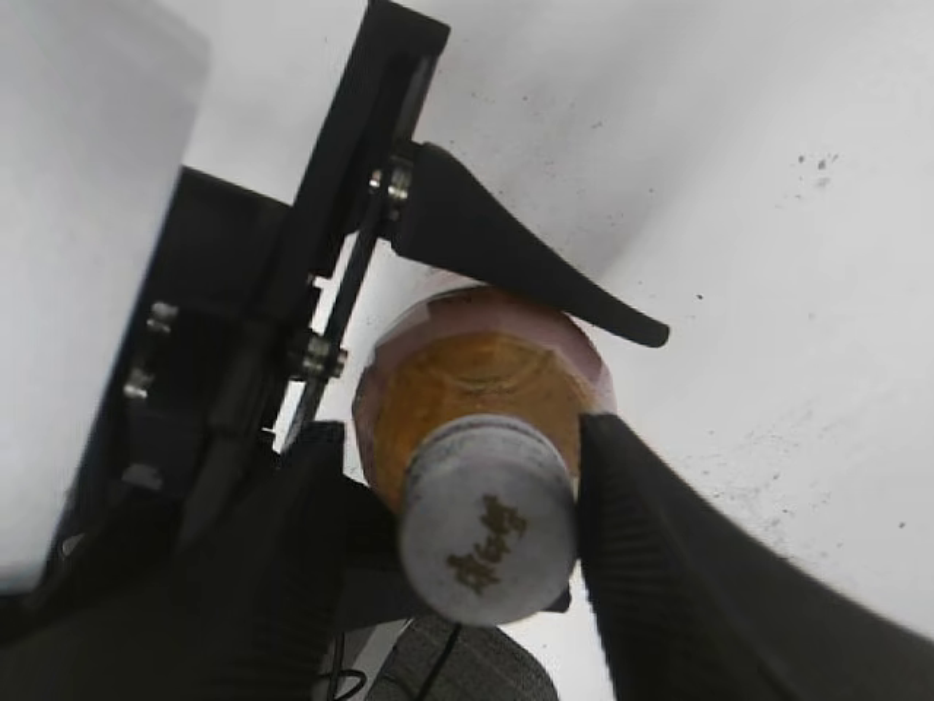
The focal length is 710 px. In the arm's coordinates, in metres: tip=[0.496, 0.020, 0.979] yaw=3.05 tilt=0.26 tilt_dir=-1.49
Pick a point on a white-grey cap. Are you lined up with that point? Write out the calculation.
White-grey cap: at (485, 533)
Going straight down, the gripper lands at: (463, 473)
Gap right in the picture ≈ 0.003 m
Gap up in the picture ≈ -0.005 m
Picture right, in the arm's axes = (cos(yaw), sin(yaw)) = (cos(3.05), sin(3.05)) = (-0.996, 0.091)
Picture up, in the arm's axes = (-sin(yaw), cos(yaw)) = (-0.091, -0.996)
Move = gap right * picture right + gap up * picture up = 0.003 * (-0.996, 0.091) + (-0.005) * (-0.091, -0.996) = (-0.003, 0.005) m
Goal = tip + move = (0.496, 0.020) + (-0.003, 0.005) = (0.493, 0.025) m
Length of the move = sqrt((-0.003)^2 + 0.005^2) = 0.006 m
Lined up (within 0.02 m)? 0.006 < 0.02, so yes
